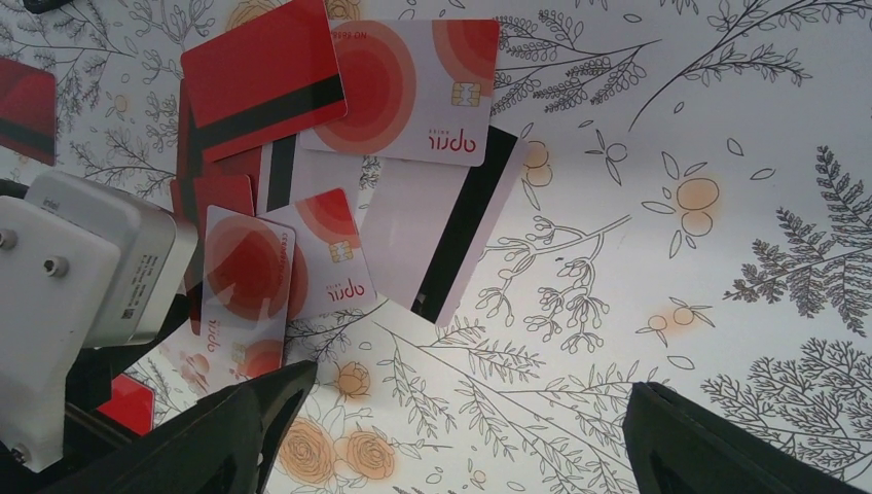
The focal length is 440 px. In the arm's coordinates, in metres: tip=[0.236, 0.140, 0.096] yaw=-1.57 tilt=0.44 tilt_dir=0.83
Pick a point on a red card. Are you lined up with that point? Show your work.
Red card: at (261, 72)
Where the gripper would land: (523, 303)
Gap right in the picture ≈ -0.119 m
Gap up in the picture ≈ 0.099 m
Picture right, in the arm's axes = (cos(yaw), sin(yaw)) = (cos(-1.57), sin(-1.57)) = (0.001, -1.000)
Picture up, in the arm's axes = (-sin(yaw), cos(yaw)) = (1.000, 0.001)
Move = gap right × picture right + gap up × picture up = -0.119 × (0.001, -1.000) + 0.099 × (1.000, 0.001) = (0.099, 0.119) m
New position = tip + move = (0.236, 0.140) + (0.099, 0.119) = (0.335, 0.259) m
Length of the move = √(0.099² + 0.119²) = 0.155 m
Lined up (within 0.02 m)? 0.155 ≥ 0.02, so no
